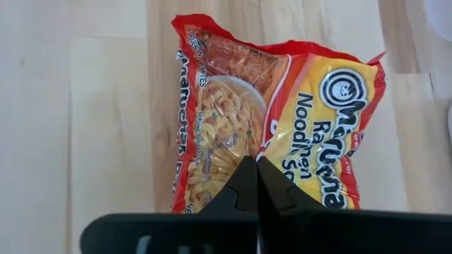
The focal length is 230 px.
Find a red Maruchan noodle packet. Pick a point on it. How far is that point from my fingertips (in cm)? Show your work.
Where the fingertips would meet: pixel (248, 167), depth ≈ 10.9 cm
Red Maruchan noodle packet: pixel (275, 113), depth ≈ 11.5 cm
Forward = object depth − fingertip depth = 11.5 − 10.9 = 0.6 cm
Right of the fingertips ≈ 1.4 cm
Down from the fingertips ≈ -2.6 cm
Straight-line distance = √(forward² + right² + down²) = √(0.6² + 1.4² + (-2.6)²) = 3.0 cm
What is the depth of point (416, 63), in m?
0.179
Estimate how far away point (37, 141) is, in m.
0.124
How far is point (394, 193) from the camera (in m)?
0.162
